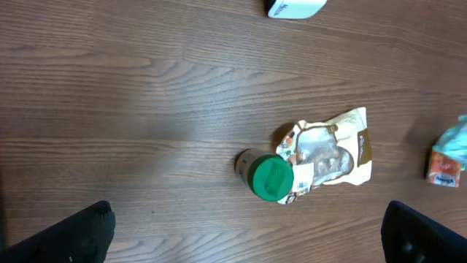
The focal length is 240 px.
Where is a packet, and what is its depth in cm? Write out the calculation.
Location: (325, 148)
Opposite edges: (314, 122), (328, 184)
Size in the image = sqrt((328 - 314)^2 + (184 - 122)^2) = 64 px
True size ≈ 12.4 cm
Distance from the camera = focal length * true size / size in the image = 240 * 12.4 / 64 = 46.5 cm
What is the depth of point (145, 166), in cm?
36.8
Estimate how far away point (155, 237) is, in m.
0.381
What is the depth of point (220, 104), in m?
0.395
